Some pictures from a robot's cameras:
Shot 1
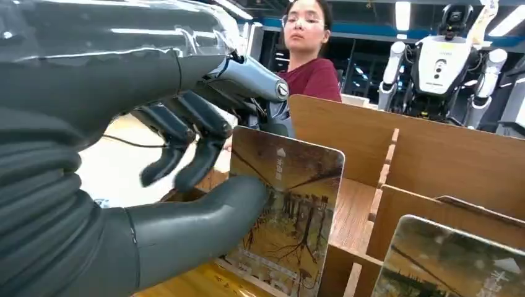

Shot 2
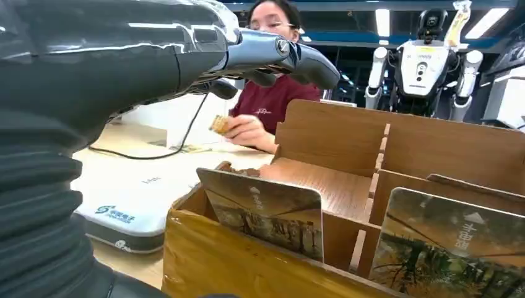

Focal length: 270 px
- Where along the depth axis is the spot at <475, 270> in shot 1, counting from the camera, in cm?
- Approx. 6.4 cm
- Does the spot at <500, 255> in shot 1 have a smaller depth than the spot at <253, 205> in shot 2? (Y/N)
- Y
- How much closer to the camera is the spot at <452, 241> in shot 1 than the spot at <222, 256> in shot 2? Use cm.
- 5.0 cm
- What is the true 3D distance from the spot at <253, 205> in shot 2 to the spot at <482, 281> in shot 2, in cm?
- Approx. 7.8 cm
